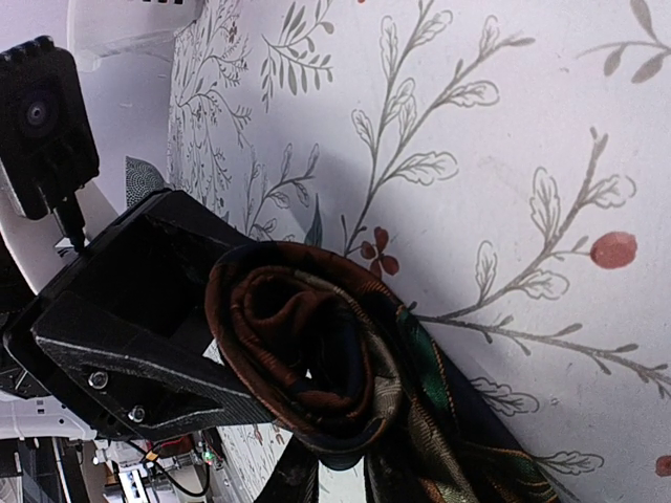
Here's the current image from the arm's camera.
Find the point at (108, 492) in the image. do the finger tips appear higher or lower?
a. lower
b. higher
b
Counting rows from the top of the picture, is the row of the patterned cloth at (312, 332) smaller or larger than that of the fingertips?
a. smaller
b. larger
a
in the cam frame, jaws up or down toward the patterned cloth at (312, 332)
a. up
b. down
a
